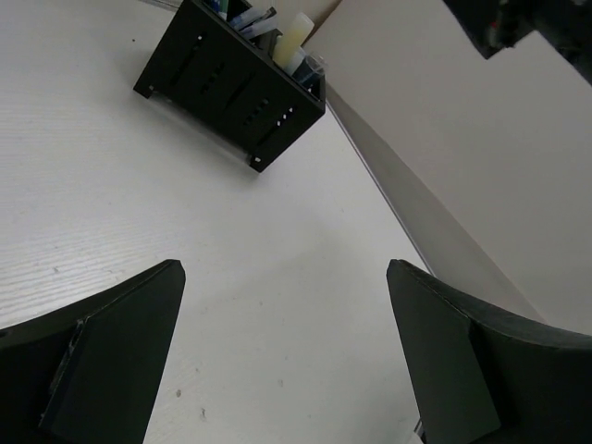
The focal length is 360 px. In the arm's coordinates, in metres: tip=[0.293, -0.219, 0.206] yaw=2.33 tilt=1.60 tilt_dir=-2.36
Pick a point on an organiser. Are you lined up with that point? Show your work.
Organiser: at (202, 65)
Going straight down, the gripper lands at: (118, 384)
Gap right in the image ≈ -0.041 m, after correcting for the viewing angle (in raw pixels, the point is right of the landing spot)
Gap up in the image ≈ 0.306 m
Image right, in the arm's axes = (cos(yaw), sin(yaw)) = (cos(2.33), sin(2.33)) = (-0.688, 0.725)
Image up, in the arm's axes = (-sin(yaw), cos(yaw)) = (-0.725, -0.688)
Move = gap right × image right + gap up × image up = -0.041 × (-0.688, 0.725) + 0.306 × (-0.725, -0.688) = (-0.194, -0.240) m
New position = tip + move = (0.293, -0.219) + (-0.194, -0.240) = (0.099, -0.459) m
Distance to move = √((-0.194)² + (-0.240)²) = 0.309 m
Lined up (within 0.02 m)? 0.309 ≥ 0.02, so no
